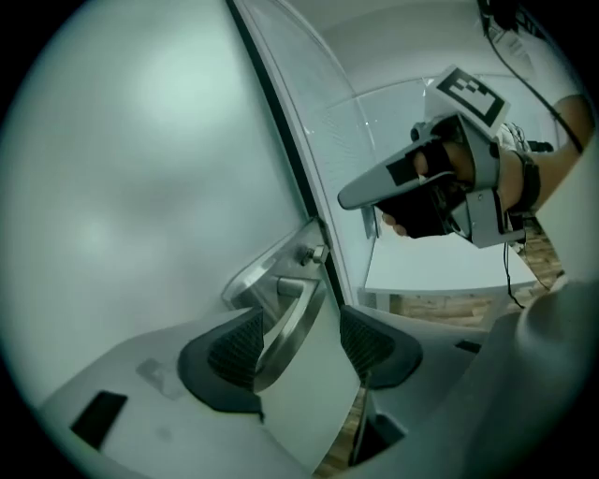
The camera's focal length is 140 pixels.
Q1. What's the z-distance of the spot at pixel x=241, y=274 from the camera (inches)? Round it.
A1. 5 in

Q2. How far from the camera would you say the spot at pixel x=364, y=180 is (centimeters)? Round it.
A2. 12 cm

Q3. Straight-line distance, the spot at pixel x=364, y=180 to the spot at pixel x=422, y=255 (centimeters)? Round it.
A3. 56 cm

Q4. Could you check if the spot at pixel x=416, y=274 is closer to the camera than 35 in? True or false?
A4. true

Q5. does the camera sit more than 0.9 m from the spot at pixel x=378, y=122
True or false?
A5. true

